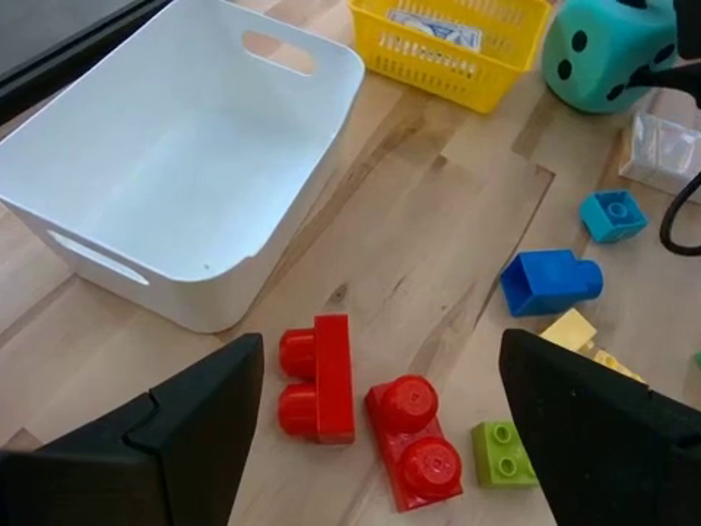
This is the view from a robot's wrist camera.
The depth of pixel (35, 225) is twenty-three centimetres.
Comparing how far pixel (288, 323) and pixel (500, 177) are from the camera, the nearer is pixel (288, 323).
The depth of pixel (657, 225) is thirty-seven centimetres.
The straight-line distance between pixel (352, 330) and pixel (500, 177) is eighteen centimetres.
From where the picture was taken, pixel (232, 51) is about thirty-four centimetres away.
